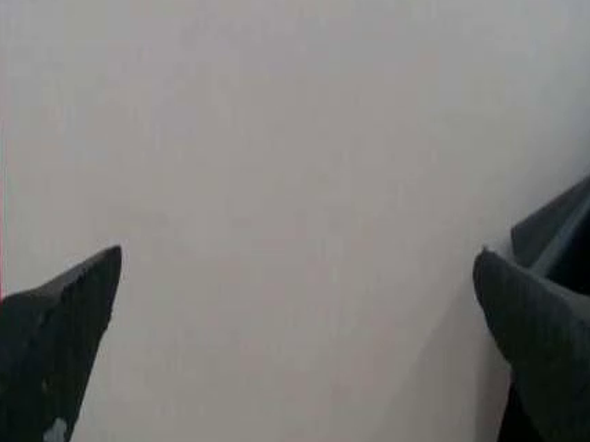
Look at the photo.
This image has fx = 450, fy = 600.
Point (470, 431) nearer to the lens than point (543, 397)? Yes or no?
no
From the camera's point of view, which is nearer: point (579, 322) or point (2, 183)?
point (579, 322)
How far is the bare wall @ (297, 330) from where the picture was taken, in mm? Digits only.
426
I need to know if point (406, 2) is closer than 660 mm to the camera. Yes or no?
yes
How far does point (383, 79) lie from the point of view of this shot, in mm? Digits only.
414
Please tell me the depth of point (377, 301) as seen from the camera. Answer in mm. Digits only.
425
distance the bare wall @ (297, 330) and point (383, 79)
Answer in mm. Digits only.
189
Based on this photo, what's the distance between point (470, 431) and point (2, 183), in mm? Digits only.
487
